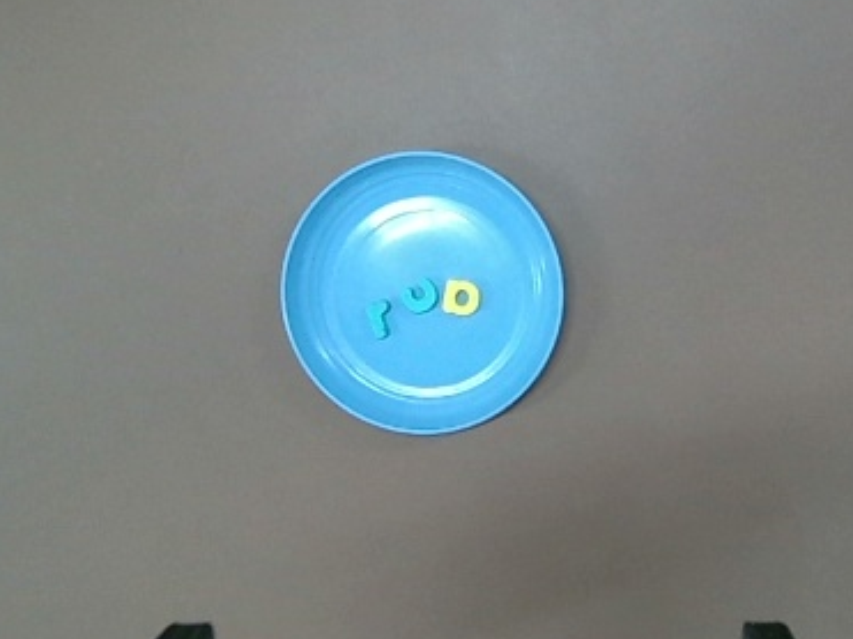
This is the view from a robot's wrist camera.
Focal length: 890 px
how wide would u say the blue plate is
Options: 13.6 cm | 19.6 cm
19.6 cm
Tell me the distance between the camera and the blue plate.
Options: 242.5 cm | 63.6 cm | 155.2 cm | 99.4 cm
63.6 cm
